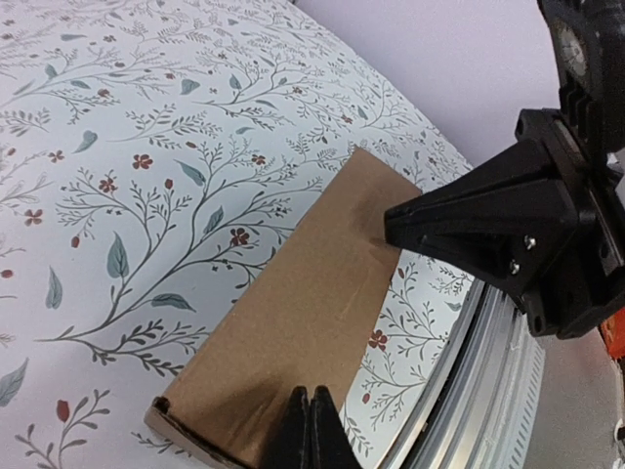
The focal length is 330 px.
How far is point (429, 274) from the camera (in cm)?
32.4
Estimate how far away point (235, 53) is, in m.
0.388
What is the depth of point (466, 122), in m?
0.603
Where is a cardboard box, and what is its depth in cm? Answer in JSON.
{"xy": [298, 329], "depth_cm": 11.3}
